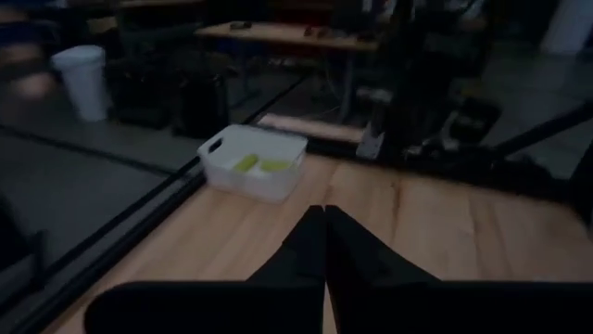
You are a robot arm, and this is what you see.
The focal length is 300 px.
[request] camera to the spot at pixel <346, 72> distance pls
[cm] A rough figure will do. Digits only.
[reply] 290
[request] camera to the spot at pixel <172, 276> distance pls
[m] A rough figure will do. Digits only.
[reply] 0.44
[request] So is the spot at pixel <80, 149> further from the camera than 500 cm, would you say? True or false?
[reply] false
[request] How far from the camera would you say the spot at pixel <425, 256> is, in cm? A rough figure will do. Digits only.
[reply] 48
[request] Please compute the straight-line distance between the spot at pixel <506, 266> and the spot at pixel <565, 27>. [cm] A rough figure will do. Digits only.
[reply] 547
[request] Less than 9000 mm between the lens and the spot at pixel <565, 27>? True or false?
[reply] true
